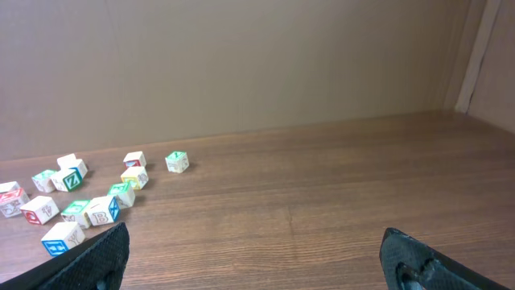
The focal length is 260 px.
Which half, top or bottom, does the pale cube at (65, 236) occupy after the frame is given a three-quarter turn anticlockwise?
top
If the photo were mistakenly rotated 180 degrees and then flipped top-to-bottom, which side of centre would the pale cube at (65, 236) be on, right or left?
right
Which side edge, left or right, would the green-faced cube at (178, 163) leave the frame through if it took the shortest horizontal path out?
left
